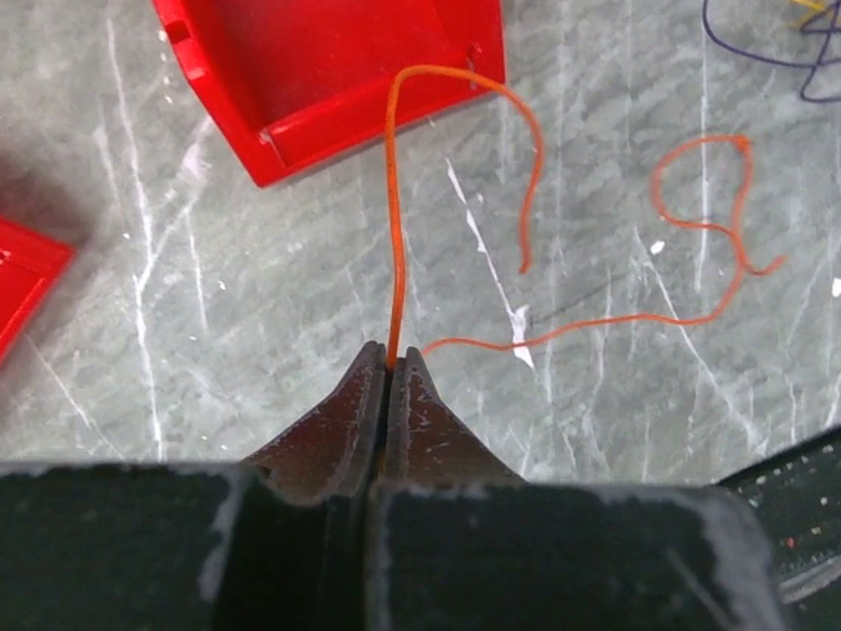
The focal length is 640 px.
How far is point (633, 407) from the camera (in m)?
0.34
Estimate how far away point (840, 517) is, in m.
0.35
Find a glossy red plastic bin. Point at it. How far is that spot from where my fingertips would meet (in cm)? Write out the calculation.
Where the fingertips would meet: pixel (396, 357), depth ≈ 14.9 cm
Glossy red plastic bin: pixel (306, 8), depth ≈ 29.6 cm
Forward = object depth − fingertip depth = 29.6 − 14.9 = 14.7 cm
Right of the fingertips ≈ -4.9 cm
Down from the fingertips ≈ -14.6 cm
Straight-line distance = √(forward² + right² + down²) = √(14.7² + (-4.9)² + (-14.6)²) = 21.3 cm
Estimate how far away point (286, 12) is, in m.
0.30
